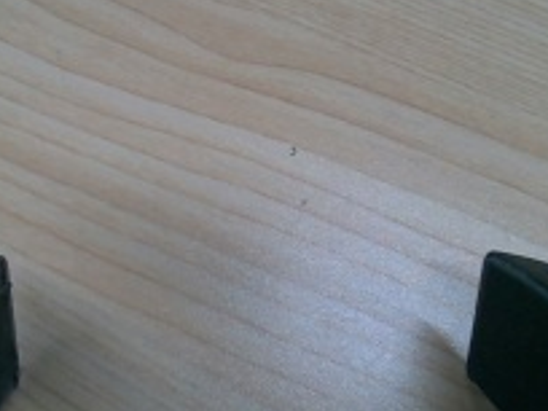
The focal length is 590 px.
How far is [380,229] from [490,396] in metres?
0.038

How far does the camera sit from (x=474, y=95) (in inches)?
5.77

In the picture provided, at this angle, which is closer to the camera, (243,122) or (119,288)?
(119,288)

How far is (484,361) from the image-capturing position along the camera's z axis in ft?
0.321

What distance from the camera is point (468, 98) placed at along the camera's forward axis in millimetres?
146

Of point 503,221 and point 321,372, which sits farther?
point 503,221

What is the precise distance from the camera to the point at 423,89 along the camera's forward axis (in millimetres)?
146

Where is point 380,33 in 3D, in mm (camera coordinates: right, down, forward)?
(26, -43, 154)

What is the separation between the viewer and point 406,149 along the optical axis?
0.136 metres

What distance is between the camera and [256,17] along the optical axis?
0.153 meters

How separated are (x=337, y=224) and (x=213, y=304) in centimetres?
3.1

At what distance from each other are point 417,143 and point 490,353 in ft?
0.195

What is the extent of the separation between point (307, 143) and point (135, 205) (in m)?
0.041

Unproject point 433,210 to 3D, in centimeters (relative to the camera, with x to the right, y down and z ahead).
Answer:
(3.3, 0.1, 12.8)

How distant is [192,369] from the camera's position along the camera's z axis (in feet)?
0.341

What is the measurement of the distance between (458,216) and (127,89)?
0.079 metres

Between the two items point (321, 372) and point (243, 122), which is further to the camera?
point (243, 122)

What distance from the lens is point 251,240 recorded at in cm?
11.9

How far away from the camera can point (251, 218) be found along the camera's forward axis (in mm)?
122

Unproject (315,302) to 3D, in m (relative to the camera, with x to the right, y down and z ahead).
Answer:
(0.008, 0.019, 0.114)

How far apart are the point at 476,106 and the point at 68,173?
95 mm
